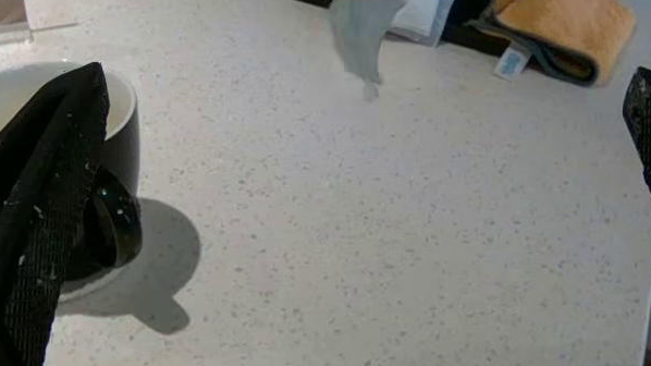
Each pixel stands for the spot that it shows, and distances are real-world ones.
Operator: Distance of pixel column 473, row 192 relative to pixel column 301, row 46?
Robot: Looks like 21.3 centimetres.
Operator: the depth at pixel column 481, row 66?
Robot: 59.9 centimetres from the camera.
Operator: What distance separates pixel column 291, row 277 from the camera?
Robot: 40.6 centimetres, roughly.
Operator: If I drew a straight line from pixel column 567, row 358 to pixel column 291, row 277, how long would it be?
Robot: My estimate is 15.3 centimetres.
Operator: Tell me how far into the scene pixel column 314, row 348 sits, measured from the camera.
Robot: Roughly 37.0 centimetres from the viewpoint.
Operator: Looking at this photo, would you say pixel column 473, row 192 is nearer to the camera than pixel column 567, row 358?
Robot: No.
